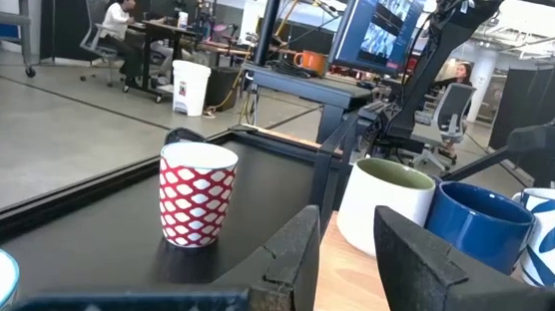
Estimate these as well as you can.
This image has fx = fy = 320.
Question: I want to point straight at the mug at (478, 219). In my camera view, up or down?
Answer: Down.

Question: How far should the hand move laterally to line up with the mug at (478, 219) (cm)?
Answer: Right 15.2 centimeters.

Question: 47 centimeters forward along the gripper axis — would that still leave it short of the mug at (478, 219)?
Answer: No.

